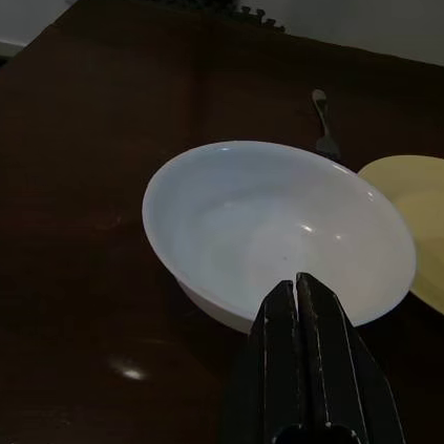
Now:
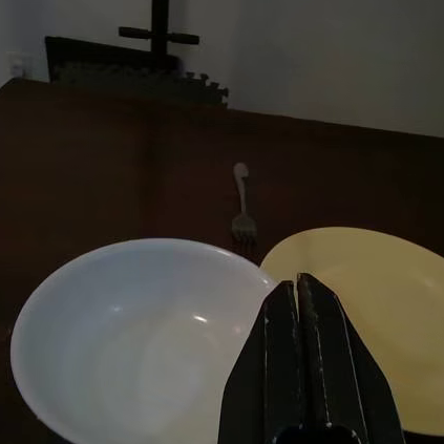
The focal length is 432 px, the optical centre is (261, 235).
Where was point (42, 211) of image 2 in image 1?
[133, 117]
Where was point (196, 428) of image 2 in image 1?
hidden
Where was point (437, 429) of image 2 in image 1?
out of view
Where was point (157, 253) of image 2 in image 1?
[263, 155]
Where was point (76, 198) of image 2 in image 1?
[163, 109]
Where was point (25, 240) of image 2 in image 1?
[121, 142]
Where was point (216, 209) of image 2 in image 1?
[299, 131]
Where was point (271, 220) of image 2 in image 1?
[353, 146]
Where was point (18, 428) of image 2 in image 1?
[139, 302]
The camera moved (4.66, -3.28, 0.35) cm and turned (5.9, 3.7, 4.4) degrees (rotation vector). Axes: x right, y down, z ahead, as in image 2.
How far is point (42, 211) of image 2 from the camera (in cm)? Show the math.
Match in image 1: (133, 117)
Lens distortion: small
With the camera's turn undone = (133, 117) rotated by (-5.9, -3.7, -4.4) degrees = (98, 173)
Shift in x = 98 - 42 = 56 px
Pixels from centre = 98 - 261 = -163 px
Depth = (focal length × move right - pixels from centre × move ahead) / shift = (432 × 4.66 - (-163) × 0.35) / 56 = (2013.12 - (-57.05)) / 56 = 2070.17 / 56 = 37.0 cm
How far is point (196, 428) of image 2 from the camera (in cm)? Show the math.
Match in image 1: hidden, so can't triangulate
Depth ≈ 22.3 cm
